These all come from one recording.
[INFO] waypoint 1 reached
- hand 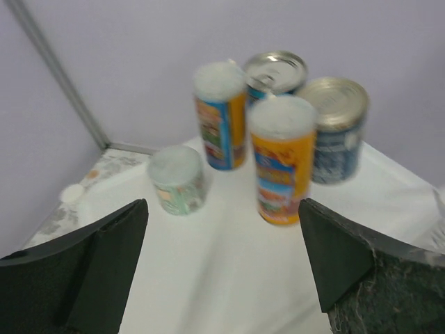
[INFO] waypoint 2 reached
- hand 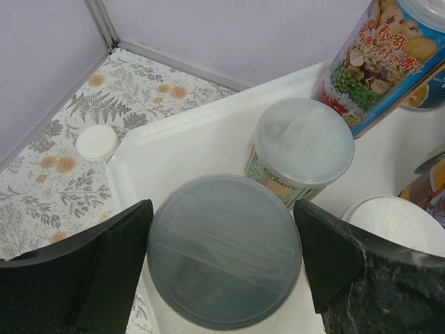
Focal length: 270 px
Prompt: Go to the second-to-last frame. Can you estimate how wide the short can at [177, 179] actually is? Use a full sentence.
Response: The real-world width of the short can at [177, 179] is close to 63 millimeters.

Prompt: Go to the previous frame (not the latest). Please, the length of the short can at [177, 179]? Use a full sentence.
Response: The object referred to as the short can at [177, 179] is roughly 91 millimeters long.

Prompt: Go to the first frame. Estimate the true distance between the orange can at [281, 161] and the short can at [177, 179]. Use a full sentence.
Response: The actual distance between the orange can at [281, 161] and the short can at [177, 179] is close to 125 millimeters.

